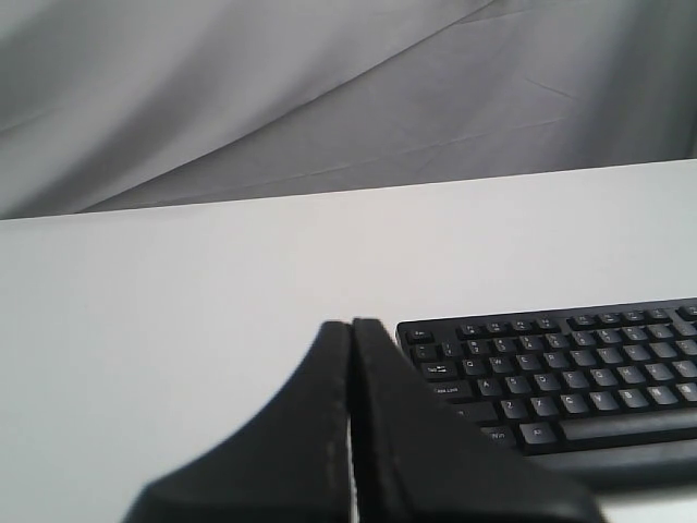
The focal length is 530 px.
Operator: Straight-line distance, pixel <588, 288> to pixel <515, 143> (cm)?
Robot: 62.9 cm.
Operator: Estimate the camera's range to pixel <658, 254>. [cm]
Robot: 51.0 cm.
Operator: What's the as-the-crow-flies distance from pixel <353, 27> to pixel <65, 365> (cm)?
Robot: 67.4 cm.
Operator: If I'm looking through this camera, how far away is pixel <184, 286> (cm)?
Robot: 49.5 cm.
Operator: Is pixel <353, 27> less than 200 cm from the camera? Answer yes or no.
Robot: Yes.
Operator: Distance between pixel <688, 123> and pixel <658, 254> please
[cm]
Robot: 66.9 cm.
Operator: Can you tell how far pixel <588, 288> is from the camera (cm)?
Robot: 46.8 cm.
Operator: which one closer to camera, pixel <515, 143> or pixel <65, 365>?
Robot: Pixel <65, 365>.
